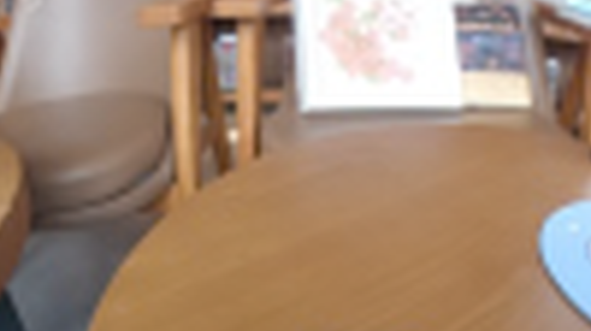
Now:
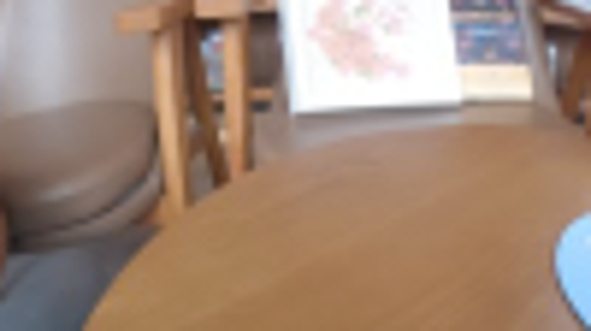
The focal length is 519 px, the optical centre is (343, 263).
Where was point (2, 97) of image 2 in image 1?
[19, 84]
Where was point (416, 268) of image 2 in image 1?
[413, 241]
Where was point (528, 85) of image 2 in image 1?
[527, 95]
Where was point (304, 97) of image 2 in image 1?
[313, 96]
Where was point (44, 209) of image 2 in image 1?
[61, 189]
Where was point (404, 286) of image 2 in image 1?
[402, 254]
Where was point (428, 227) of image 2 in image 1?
[425, 208]
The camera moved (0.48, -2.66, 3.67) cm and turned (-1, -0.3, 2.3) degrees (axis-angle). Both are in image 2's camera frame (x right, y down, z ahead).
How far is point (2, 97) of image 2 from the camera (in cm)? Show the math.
Match in image 1: (19, 84)
Lens distortion: too large to triangulate
Depth by eye ≈ 89.0 cm
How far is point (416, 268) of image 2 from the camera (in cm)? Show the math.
Match in image 1: (413, 241)
Lens distortion: small
Corrected for the turn = (413, 241) rotated by (1, 0.3, -2.3) degrees = (415, 229)
Disparity in y = 229 - 268 = -39 px
Pixels from centre = 229 - 263 = -34 px
Depth = (focal length × move down - pixels from centre × move ahead) / disparity = (519 × (-2.66) - (-34) × 3.67) / (-39) = (-1380.54 - (-124.78)) / (-39) = -1255.76 / (-39) = 32.2 cm
